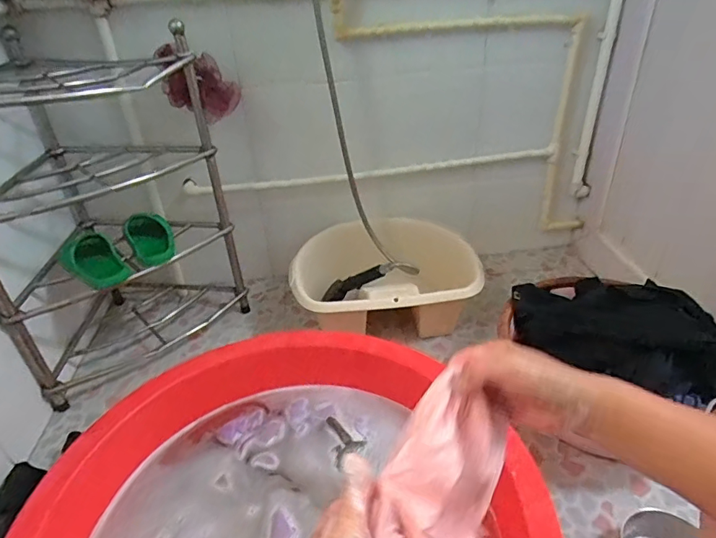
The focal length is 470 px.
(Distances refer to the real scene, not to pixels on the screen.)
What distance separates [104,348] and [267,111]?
2.281 ft

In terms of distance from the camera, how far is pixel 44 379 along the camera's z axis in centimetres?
93.4

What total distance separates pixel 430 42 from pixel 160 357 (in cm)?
98.5

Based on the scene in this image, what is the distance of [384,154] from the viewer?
1504 millimetres

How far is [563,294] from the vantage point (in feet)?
3.345

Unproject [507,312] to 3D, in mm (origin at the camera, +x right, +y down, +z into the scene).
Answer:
(309, 90, 966)

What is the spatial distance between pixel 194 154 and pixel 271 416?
58.5 cm

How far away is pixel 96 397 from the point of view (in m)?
1.009

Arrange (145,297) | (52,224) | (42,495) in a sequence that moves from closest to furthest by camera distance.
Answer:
(42,495) < (52,224) < (145,297)

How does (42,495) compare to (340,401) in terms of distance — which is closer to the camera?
(42,495)

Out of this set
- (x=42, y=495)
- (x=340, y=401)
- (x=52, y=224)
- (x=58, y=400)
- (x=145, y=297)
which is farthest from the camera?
(x=145, y=297)

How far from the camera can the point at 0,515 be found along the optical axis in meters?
0.749

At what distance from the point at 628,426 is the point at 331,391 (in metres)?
0.616

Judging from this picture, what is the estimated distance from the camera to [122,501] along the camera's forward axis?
71.4 cm

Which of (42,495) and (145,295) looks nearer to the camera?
(42,495)

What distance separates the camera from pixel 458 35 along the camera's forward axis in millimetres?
1108

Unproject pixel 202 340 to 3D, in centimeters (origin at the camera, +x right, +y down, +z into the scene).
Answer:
(-37.5, 17.3, 113.1)

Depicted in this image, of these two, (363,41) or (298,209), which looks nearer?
(363,41)

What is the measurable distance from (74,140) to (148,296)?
42.0 centimetres

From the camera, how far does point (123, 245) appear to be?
3.454 ft

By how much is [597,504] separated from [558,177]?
0.851 metres

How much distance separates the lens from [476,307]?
119.1cm

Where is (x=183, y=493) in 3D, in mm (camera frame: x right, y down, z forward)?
(-274, 352, 733)
